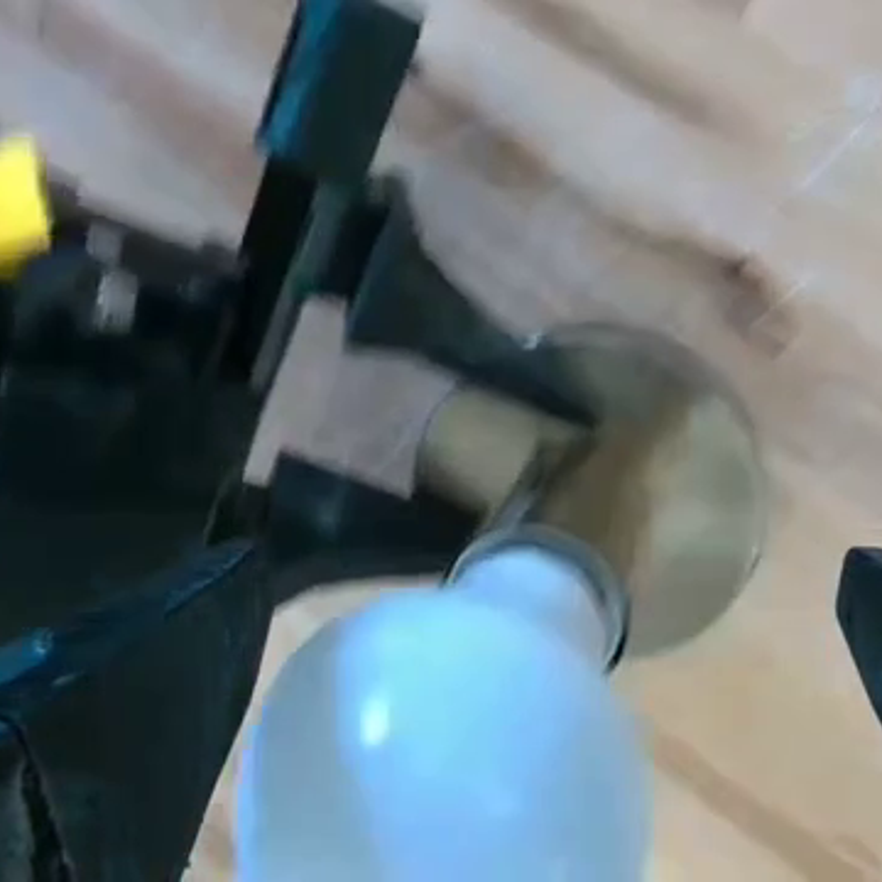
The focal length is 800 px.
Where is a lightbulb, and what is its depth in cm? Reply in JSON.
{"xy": [444, 758], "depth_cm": 9.9}
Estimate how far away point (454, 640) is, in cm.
10.6
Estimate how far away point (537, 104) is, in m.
0.216
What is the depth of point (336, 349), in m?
0.253
